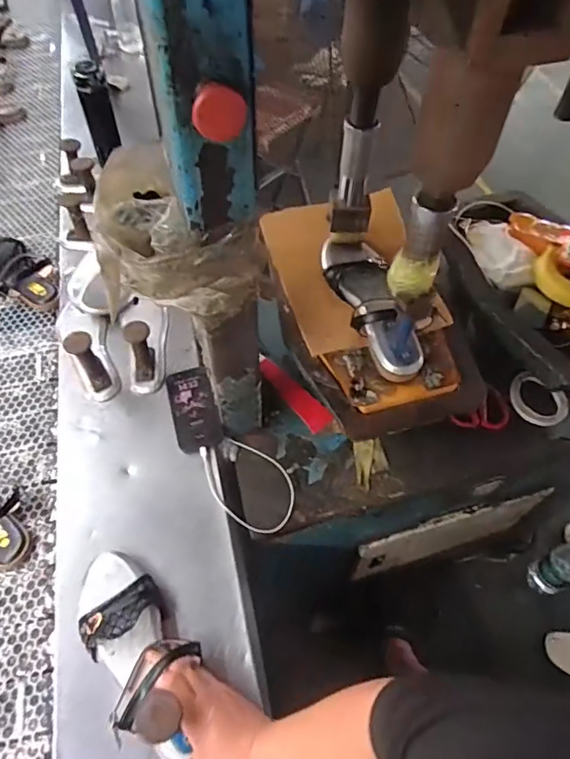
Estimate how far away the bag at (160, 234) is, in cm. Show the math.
Edge pixels: (160, 143), (160, 305)
True span ≈ 18.0 cm
Span in the image = 305 - 143 = 162 px
Focal length ≈ 500 px
Depth = focal length × true span / span in the image = 500 × 18.0 / 162 = 55.6 cm
